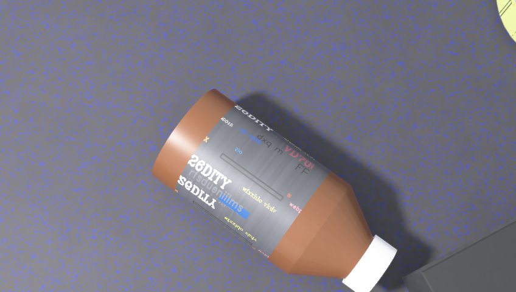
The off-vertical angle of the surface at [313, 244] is 52°.
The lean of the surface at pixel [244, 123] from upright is 49°.
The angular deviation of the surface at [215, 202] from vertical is 38°.
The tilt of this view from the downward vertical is 12°.
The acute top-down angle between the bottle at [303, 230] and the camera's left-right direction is 36°.
